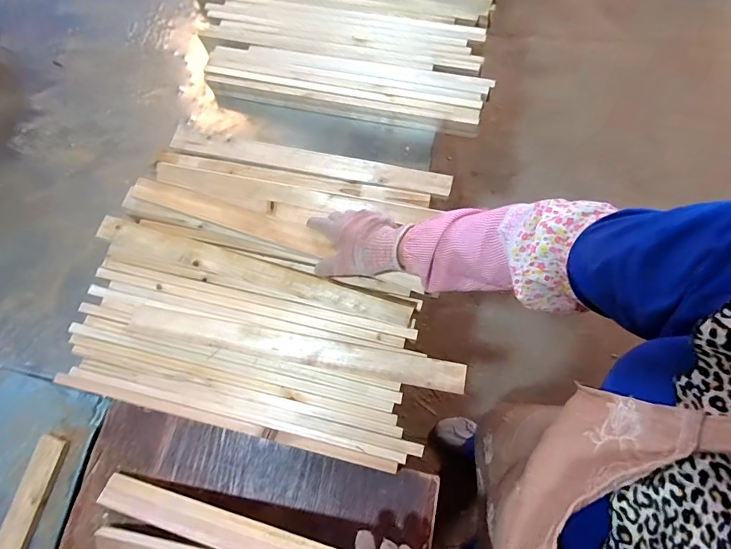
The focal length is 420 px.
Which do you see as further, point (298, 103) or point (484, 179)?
point (484, 179)

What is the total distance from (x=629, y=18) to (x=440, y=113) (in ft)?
4.739

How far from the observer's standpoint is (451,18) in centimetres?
75.7

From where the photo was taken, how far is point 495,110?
157.1cm

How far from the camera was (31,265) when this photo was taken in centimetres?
70.2

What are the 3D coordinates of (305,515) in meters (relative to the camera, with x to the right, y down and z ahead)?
(-0.082, 0.327, 0.575)

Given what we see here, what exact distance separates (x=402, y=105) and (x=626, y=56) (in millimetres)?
1407

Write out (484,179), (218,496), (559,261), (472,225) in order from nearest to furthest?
(559,261) → (472,225) → (218,496) → (484,179)

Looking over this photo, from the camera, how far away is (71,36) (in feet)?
2.690

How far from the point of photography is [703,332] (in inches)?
8.49

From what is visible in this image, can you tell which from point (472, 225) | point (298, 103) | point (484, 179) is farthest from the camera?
point (484, 179)

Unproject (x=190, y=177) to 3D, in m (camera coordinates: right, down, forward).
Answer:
(-0.296, -0.164, 0.718)

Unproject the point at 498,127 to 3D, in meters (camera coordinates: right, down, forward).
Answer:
(0.489, -0.539, 1.556)

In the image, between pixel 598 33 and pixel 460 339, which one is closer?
pixel 460 339

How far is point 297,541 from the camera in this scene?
1.610ft

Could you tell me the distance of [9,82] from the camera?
32.01 inches

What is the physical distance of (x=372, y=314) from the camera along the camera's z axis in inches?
23.99

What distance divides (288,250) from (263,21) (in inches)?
18.36

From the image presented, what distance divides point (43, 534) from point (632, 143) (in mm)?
2002

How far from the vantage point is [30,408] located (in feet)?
2.042

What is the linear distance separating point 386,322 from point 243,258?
0.770 feet

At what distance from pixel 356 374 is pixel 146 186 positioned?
43.7cm

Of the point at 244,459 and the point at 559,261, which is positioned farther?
the point at 244,459
